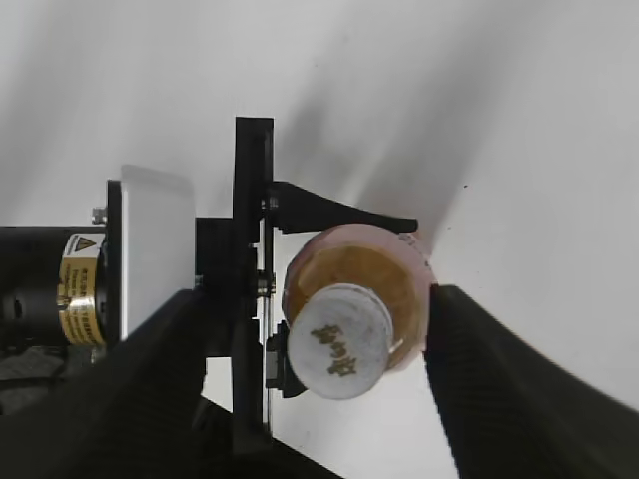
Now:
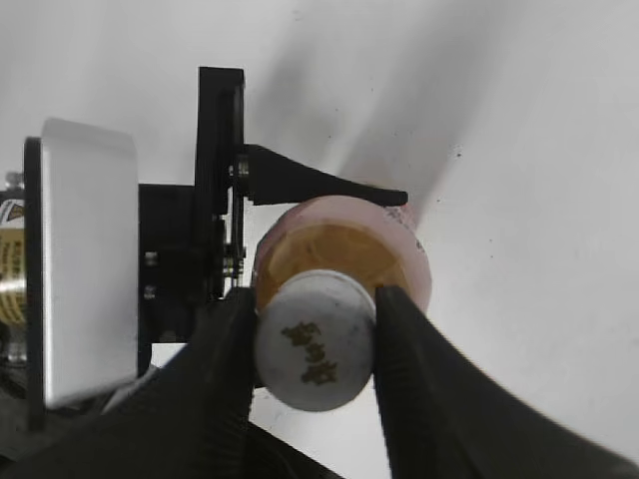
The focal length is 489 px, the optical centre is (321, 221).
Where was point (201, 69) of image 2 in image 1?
[237, 119]
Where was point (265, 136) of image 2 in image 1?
[288, 173]
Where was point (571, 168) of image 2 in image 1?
[572, 197]
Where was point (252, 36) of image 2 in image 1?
[275, 86]
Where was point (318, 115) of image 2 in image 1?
[335, 154]
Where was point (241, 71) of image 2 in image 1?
[271, 120]
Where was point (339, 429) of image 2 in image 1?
[361, 450]
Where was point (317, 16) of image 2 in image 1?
[333, 67]
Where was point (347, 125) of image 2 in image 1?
[363, 162]
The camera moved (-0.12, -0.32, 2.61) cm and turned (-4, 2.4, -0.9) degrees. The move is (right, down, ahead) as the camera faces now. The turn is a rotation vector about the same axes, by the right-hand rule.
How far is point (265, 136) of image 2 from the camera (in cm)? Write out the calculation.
Same point in image 1: (288, 173)
Lens distortion: small
With the camera's turn undone = (288, 173) rotated by (4, -2.4, 0.9) degrees = (268, 137)
Parallax in x = 268 - 265 = 3 px, too small to triangulate
Depth by eye: about 30.6 cm
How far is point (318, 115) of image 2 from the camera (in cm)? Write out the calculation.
Same point in image 1: (335, 154)
Lens distortion: small
With the camera's turn undone = (335, 154) rotated by (4, -2.4, 0.9) degrees = (316, 119)
Parallax in y = 119 - 115 = 4 px, too small to triangulate
Depth by eye: about 30.1 cm
